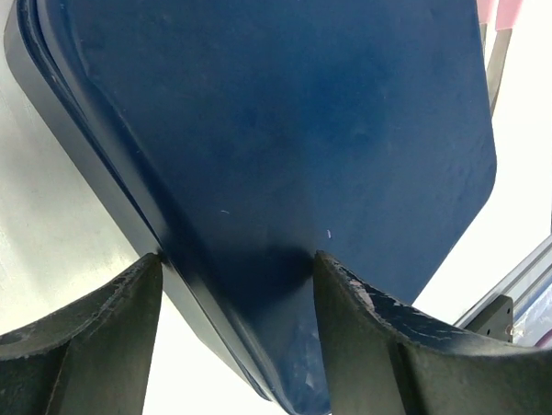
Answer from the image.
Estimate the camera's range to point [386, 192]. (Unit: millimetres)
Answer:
170 millimetres
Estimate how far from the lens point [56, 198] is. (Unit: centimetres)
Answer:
14.9 centimetres
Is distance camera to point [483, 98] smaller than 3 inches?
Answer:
nope
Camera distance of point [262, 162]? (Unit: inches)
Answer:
5.0 inches
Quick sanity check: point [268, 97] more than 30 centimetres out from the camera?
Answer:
nope
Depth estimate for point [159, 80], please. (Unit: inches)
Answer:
4.0 inches
